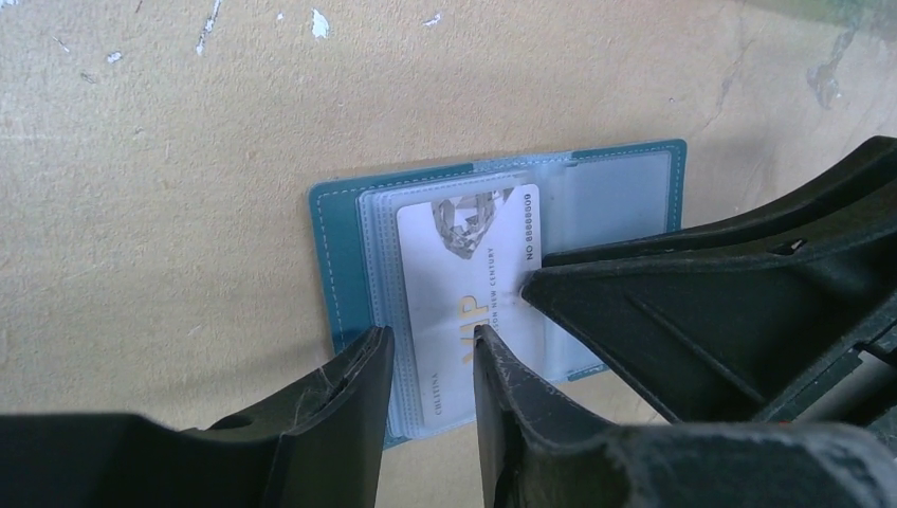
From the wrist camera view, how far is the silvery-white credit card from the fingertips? 0.037 m
